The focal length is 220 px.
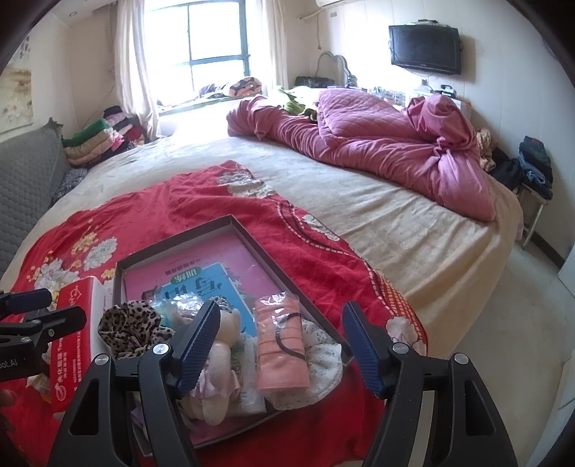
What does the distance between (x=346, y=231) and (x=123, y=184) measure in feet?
2.87

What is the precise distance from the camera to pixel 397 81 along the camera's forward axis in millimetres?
1622

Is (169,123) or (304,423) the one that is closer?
(304,423)

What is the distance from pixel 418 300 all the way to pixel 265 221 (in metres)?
0.29

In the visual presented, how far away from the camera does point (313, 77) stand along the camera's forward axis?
102.03 inches

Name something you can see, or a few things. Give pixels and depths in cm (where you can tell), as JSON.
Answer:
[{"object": "pink book", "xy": [201, 266], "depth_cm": 32.7}, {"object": "wrapped pink cloth", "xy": [280, 345], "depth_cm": 16.9}, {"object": "crumpled pink quilt", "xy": [377, 143], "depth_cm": 55.5}, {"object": "red box", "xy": [72, 363]}, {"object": "red floral blanket", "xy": [143, 215], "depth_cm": 48.4}, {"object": "cream teddy bear", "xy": [223, 345], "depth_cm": 16.4}]

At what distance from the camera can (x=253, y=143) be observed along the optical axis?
91.2cm

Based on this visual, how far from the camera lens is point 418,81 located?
1404 millimetres

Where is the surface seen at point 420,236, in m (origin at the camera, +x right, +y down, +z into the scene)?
(0.253, -0.018, 0.354)

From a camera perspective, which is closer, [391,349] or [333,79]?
[391,349]

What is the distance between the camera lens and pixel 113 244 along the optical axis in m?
0.40

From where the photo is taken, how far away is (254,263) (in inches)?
12.82

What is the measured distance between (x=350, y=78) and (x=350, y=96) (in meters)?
2.02

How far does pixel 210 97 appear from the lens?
8.071 ft

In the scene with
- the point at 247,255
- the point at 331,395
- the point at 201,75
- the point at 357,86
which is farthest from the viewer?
the point at 201,75

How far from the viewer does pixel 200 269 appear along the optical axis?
0.32 metres

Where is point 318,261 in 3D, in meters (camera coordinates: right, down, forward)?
(0.049, 0.022, 0.311)

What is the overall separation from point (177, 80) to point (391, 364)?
150.77 inches
